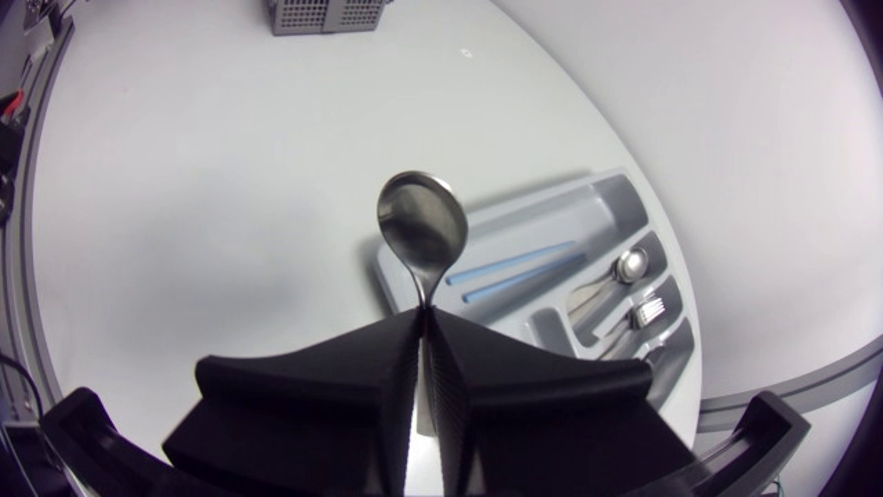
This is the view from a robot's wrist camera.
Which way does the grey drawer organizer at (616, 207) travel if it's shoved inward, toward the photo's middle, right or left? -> Left
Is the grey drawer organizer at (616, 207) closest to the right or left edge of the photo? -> Right
